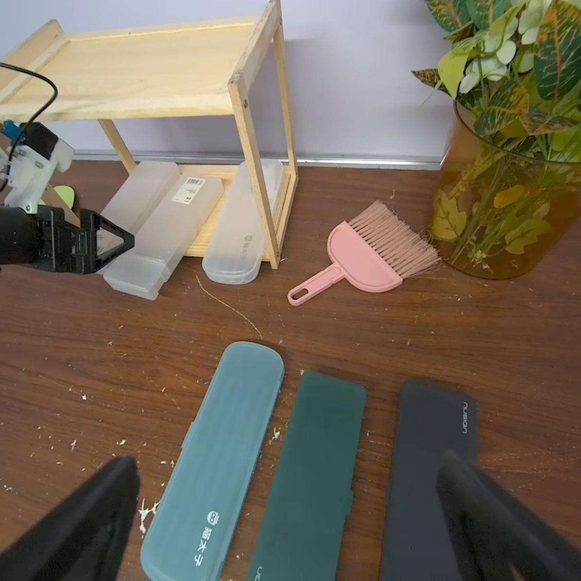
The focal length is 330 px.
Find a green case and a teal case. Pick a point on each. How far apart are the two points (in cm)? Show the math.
Green case: at (297, 547), depth ≈ 27.6 cm
Teal case: at (184, 549), depth ≈ 29.0 cm
Difference in the image plane ≈ 10.0 cm
Depth difference = 29.0 - 27.6 = 1.4 cm
Total distance = √(difference in the image plane² + depth difference²) = √(10.0² + 1.4²) = 10.1 cm
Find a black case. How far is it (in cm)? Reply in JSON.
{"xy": [436, 414], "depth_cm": 31.5}
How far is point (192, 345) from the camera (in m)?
0.420
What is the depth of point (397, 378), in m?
0.363
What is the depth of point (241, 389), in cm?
36.6
